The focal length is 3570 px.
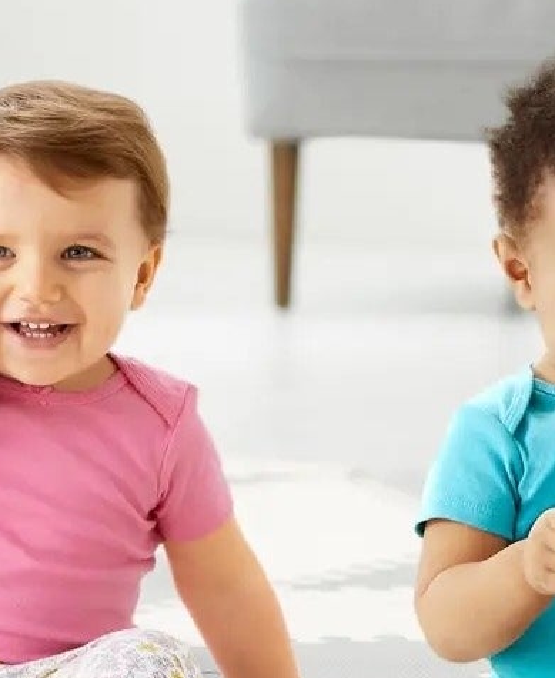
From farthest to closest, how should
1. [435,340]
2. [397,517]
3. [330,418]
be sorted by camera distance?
1. [435,340]
2. [330,418]
3. [397,517]

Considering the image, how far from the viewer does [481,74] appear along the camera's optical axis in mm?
4605

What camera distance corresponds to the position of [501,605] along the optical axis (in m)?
1.70

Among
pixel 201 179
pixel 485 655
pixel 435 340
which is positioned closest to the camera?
pixel 485 655

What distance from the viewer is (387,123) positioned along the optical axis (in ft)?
15.4

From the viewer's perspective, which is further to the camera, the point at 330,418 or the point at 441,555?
the point at 330,418

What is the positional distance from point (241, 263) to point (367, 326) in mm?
1275

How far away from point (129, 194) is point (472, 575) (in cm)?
31

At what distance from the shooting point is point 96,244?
1870 millimetres

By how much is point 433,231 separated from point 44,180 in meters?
4.53

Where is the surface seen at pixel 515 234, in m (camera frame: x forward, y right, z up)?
(1.76, 0.12, 0.05)

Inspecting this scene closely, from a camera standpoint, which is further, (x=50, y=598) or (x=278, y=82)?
(x=278, y=82)

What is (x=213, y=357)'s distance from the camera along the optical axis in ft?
14.2

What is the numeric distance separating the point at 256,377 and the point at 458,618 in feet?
7.76

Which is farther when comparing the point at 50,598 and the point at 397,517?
the point at 397,517

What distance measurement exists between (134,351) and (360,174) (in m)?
2.03

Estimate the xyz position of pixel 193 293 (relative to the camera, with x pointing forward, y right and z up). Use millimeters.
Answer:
(5379, -127, 69)

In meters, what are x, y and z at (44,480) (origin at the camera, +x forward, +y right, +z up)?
(1.90, -0.12, -0.08)

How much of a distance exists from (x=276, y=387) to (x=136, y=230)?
207 centimetres

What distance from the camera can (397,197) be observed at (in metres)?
6.39

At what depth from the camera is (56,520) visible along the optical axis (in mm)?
1904

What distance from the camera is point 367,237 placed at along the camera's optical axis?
6450 mm

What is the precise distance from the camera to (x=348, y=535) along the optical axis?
283cm
